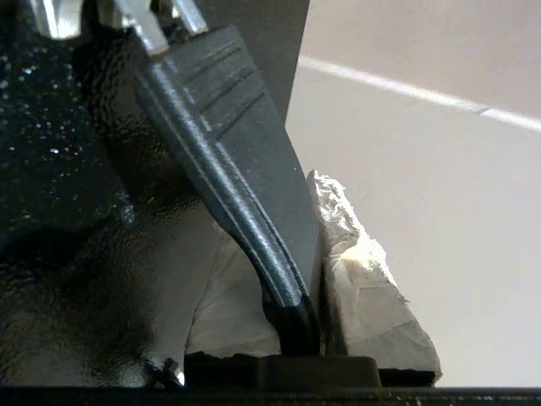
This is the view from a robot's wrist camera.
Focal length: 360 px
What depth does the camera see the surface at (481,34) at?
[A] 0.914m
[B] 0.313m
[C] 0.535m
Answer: [B] 0.313m
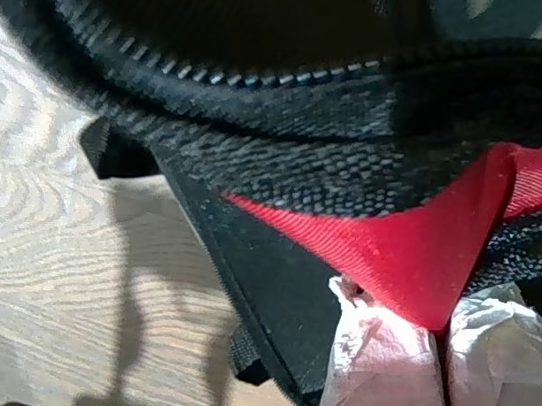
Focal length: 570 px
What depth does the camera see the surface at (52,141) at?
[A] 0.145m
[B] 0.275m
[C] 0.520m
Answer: [C] 0.520m
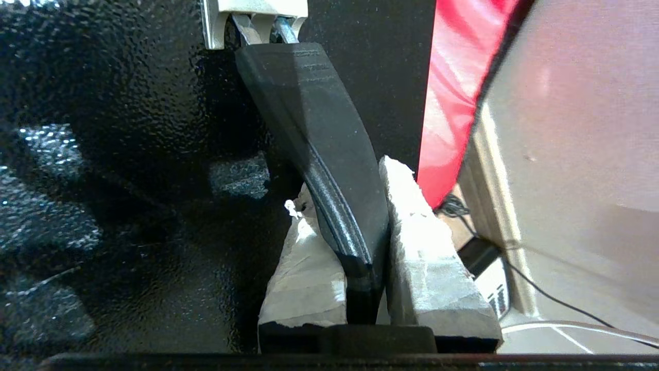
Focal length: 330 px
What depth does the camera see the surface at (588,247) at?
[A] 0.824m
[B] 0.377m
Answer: [B] 0.377m
